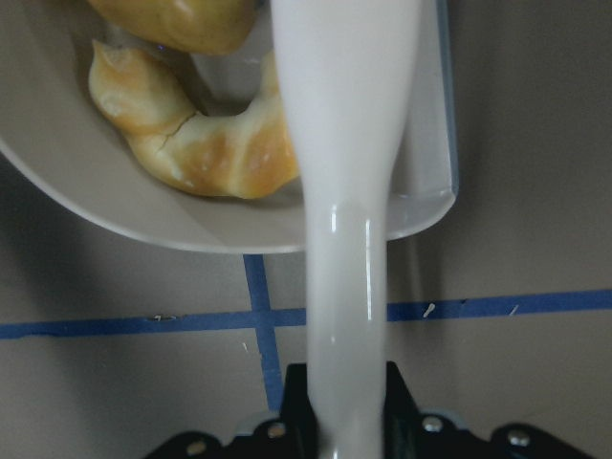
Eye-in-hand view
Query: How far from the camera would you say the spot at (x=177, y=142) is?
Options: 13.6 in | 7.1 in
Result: 7.1 in
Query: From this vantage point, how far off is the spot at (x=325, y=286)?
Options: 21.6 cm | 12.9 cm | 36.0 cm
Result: 12.9 cm
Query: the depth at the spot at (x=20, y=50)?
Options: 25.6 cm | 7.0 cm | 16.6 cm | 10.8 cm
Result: 16.6 cm
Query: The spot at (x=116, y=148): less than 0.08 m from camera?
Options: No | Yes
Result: No
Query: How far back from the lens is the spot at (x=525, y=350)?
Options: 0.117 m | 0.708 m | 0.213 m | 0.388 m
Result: 0.213 m
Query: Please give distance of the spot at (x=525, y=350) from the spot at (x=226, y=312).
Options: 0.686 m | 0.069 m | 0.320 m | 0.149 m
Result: 0.149 m
